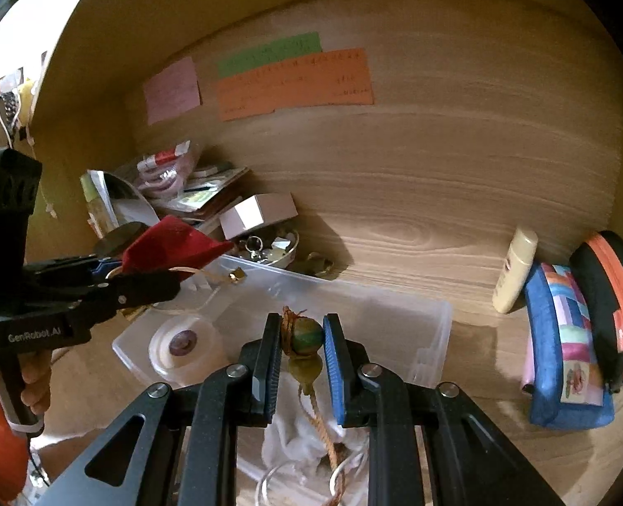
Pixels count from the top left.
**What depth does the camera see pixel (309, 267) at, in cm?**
Depth: 33.3 centimetres.

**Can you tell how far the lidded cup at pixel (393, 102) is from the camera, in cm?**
I can't tell, because I don't see any lidded cup.

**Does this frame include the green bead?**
Yep.

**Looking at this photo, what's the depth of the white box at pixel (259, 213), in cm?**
Somewhere near 27.7 centimetres.

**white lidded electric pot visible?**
Nope.

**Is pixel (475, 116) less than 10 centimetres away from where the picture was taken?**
Nope.

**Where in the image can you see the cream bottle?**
(515, 270)

